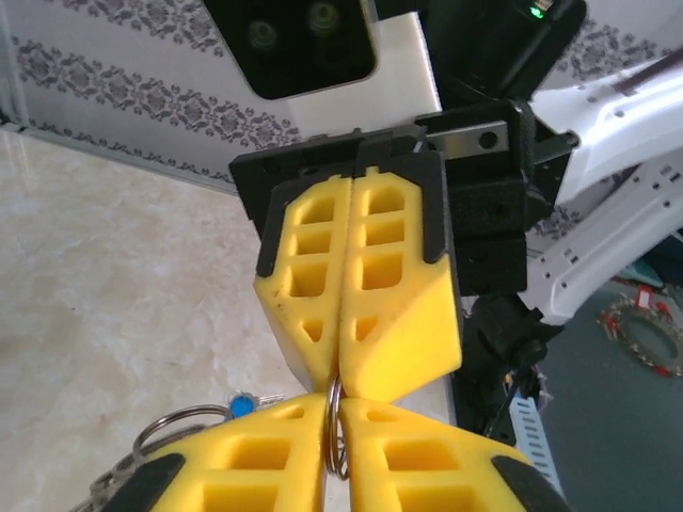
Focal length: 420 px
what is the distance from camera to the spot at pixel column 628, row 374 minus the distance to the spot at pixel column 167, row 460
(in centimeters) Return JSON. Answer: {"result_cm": 57.5}
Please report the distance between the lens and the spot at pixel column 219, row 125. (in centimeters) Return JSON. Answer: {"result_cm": 69.1}
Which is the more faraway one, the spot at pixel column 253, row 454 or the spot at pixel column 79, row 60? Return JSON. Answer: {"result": "spot at pixel column 79, row 60"}
